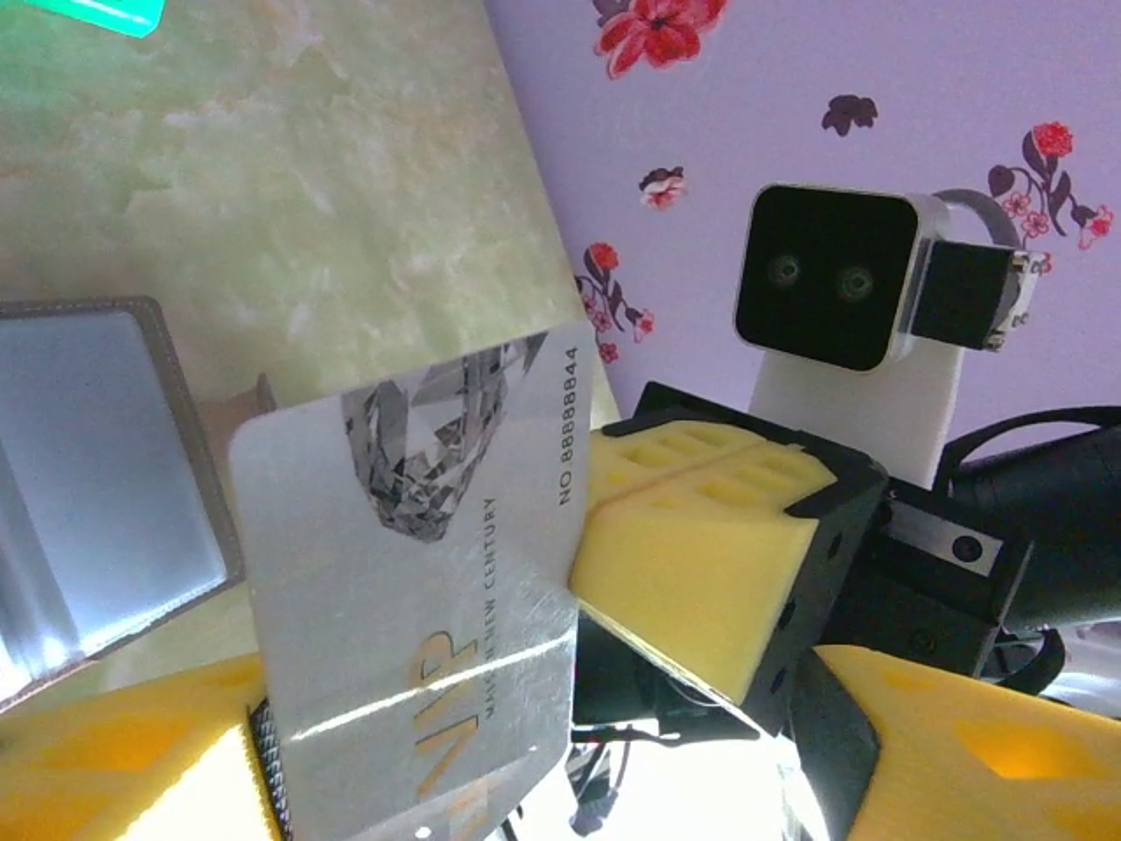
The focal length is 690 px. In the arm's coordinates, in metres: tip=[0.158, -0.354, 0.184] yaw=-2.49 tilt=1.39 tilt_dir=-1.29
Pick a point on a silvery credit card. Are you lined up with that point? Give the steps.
Silvery credit card: at (412, 559)
Where the gripper would land if lowered vertically: (508, 645)
Offset right in the picture: about -0.027 m
Offset up in the picture: about 0.001 m
Picture right, in the arm's axes = (cos(yaw), sin(yaw)) = (cos(-2.49), sin(-2.49)) = (-0.795, -0.606)
Picture up, in the arm's axes = (-sin(yaw), cos(yaw)) = (0.606, -0.795)
Move = offset right * picture right + offset up * picture up = -0.027 * (-0.795, -0.606) + 0.001 * (0.606, -0.795) = (0.022, 0.016) m
New position = tip + move = (0.158, -0.354) + (0.022, 0.016) = (0.180, -0.338) m
Distance to move = sqrt(0.022^2 + 0.016^2) = 0.027 m
Lined up (within 0.02 m)? 0.027 >= 0.02, so no
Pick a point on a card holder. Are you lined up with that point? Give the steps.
Card holder: at (97, 473)
Where the gripper would land if lowered vertically: (508, 645)
Offset right in the picture: about 0.004 m
Offset up in the picture: about 0.073 m
Picture right, in the arm's axes = (cos(yaw), sin(yaw)) = (cos(-2.49), sin(-2.49)) = (-0.795, -0.606)
Picture up, in the arm's axes = (-sin(yaw), cos(yaw)) = (0.606, -0.795)
Move = offset right * picture right + offset up * picture up = 0.004 * (-0.795, -0.606) + 0.073 * (0.606, -0.795) = (0.041, -0.060) m
New position = tip + move = (0.158, -0.354) + (0.041, -0.060) = (0.199, -0.414) m
Distance to move = sqrt(0.041^2 + (-0.060)^2) = 0.073 m
Lined up (within 0.02 m)? 0.073 >= 0.02, so no
